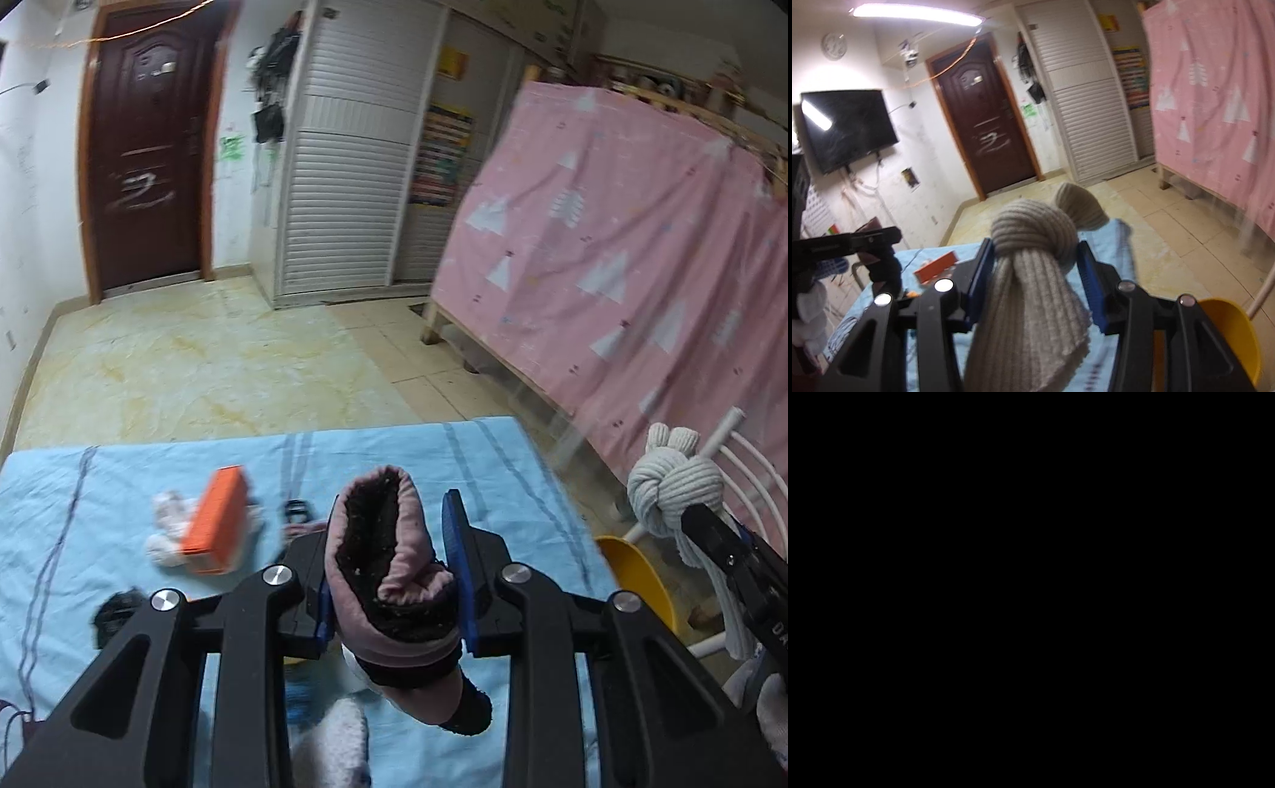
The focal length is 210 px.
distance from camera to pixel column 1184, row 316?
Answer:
0.05 meters.
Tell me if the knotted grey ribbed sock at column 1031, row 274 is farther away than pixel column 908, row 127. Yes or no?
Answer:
No.
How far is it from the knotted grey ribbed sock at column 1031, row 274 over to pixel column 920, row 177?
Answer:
2.28 meters.
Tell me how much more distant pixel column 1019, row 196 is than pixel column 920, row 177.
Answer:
0.58 meters.
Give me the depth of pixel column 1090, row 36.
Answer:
1.62 meters.
